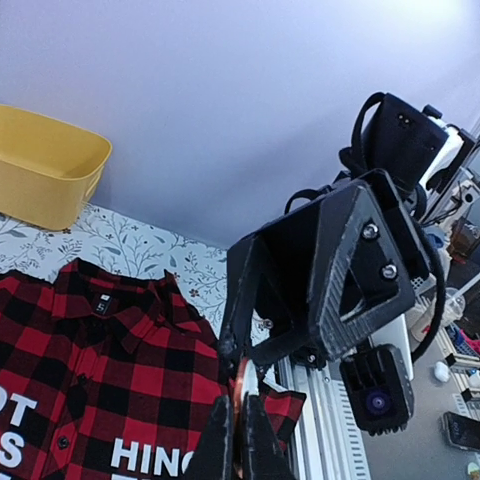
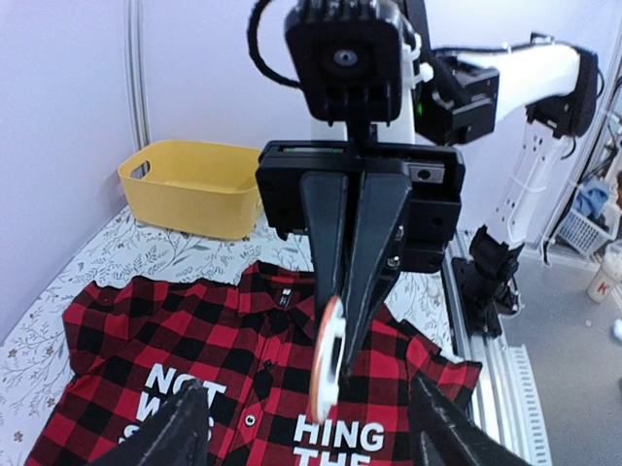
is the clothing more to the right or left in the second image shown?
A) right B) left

B) left

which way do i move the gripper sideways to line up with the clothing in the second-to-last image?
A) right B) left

B) left

